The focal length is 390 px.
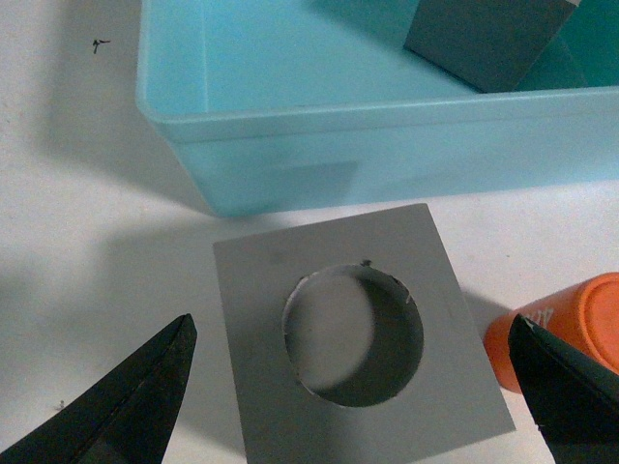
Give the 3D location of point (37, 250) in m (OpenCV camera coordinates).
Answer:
(-0.157, 0.008, 0.220)

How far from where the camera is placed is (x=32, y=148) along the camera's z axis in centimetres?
24.7

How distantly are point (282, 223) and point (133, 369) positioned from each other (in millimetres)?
163

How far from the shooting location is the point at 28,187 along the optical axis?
0.774 feet

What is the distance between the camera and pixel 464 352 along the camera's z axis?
0.440 feet

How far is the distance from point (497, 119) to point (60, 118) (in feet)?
0.88

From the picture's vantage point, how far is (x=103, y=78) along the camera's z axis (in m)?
0.27

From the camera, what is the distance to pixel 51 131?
25.3cm

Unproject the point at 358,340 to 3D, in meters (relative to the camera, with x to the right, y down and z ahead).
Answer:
(0.018, 0.039, 0.145)

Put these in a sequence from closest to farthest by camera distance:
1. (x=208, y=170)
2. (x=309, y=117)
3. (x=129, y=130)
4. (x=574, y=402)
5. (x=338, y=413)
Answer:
(x=574, y=402), (x=338, y=413), (x=309, y=117), (x=208, y=170), (x=129, y=130)

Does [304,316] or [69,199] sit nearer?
[304,316]

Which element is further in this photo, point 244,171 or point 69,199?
point 69,199

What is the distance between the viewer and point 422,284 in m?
0.14

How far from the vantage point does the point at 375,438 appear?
0.12 meters

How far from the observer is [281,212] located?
0.24 meters

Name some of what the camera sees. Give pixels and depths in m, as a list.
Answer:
- cube [354,333]: 0.146 m

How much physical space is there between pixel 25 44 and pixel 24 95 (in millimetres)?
49
